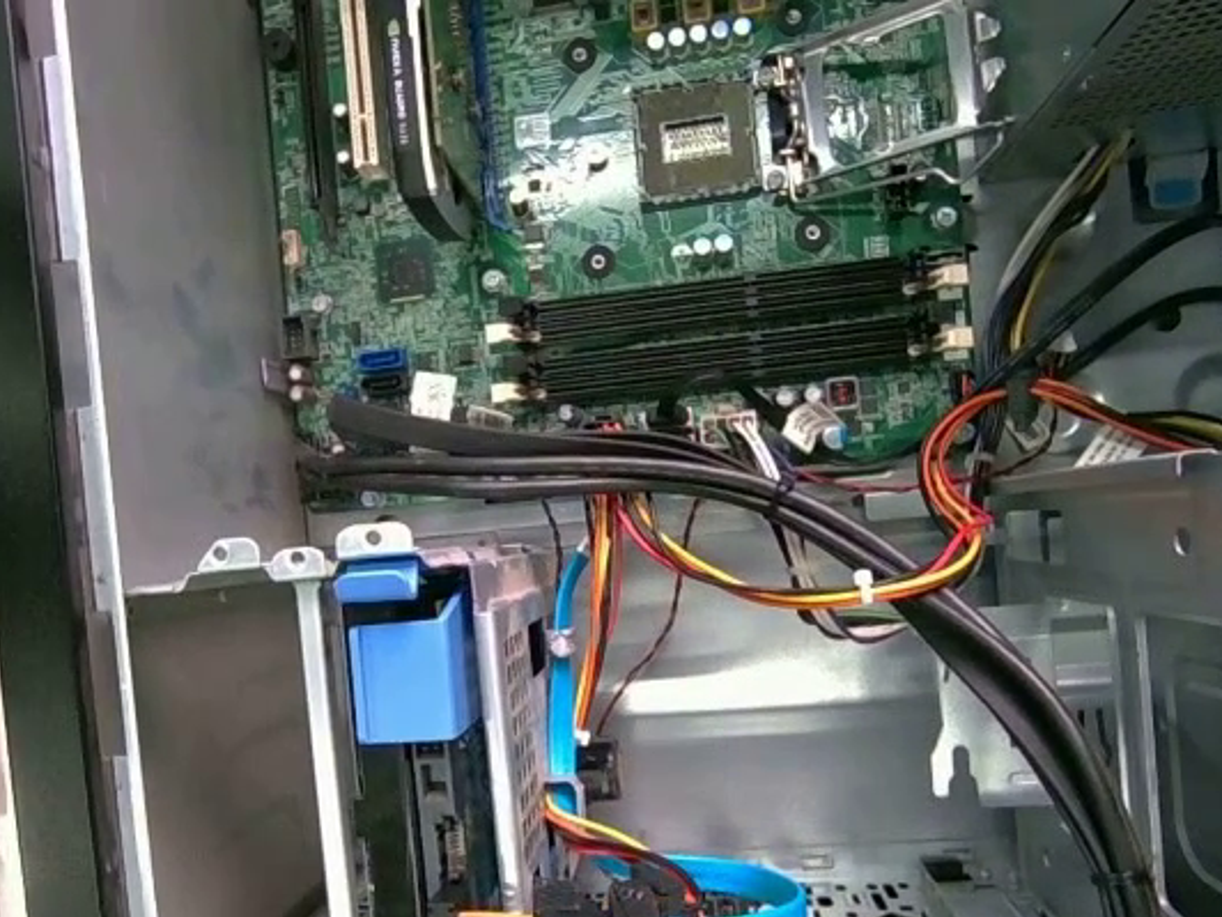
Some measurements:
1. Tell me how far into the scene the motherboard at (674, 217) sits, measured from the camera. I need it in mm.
321 mm.
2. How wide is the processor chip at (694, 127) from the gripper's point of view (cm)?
4.0 cm.
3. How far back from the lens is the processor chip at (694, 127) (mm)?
318 mm.
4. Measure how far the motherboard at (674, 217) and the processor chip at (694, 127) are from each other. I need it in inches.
1.2 in.
